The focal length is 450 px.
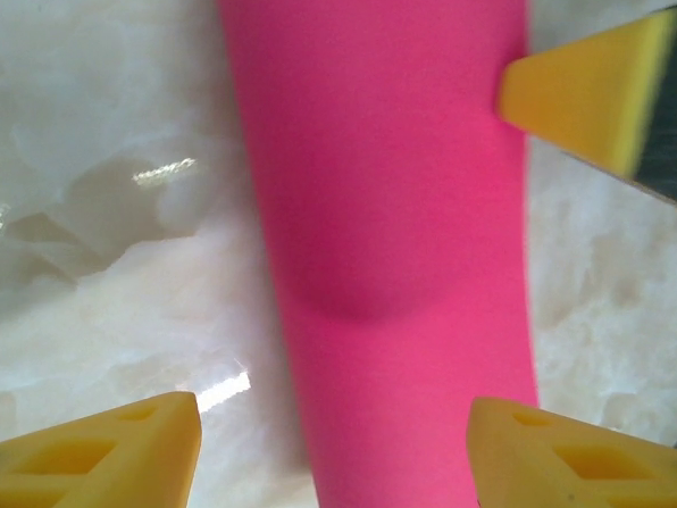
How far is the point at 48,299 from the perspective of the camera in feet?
0.388

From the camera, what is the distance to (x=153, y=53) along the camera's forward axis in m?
0.121

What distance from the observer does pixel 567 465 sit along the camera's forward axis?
0.210 ft

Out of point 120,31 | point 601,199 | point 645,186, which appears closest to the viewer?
point 645,186

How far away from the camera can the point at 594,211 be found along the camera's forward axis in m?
0.240

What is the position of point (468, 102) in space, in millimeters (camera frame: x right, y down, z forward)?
(33, -39, 114)

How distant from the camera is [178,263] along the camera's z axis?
5.30 inches

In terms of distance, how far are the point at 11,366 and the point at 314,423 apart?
8.8 centimetres

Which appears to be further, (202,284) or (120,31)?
(202,284)

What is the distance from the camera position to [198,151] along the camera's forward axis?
0.432 feet

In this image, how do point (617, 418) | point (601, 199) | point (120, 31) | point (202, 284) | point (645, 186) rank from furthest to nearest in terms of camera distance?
point (617, 418), point (601, 199), point (202, 284), point (120, 31), point (645, 186)

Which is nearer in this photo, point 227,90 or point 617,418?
point 227,90

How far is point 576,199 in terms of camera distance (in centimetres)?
22.9

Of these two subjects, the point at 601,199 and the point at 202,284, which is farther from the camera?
the point at 601,199

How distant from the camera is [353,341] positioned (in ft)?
0.418

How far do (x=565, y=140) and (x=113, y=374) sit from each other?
135 millimetres

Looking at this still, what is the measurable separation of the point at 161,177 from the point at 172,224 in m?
0.014

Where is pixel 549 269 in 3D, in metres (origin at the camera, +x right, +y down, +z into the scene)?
(0.107, 0.008, 0.227)

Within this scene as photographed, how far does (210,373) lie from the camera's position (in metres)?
0.145

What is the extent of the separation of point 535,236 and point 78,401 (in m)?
0.200

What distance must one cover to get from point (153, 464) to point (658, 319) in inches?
13.01

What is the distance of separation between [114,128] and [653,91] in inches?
5.01

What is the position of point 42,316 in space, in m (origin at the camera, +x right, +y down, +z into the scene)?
(-0.080, 0.017, 0.118)
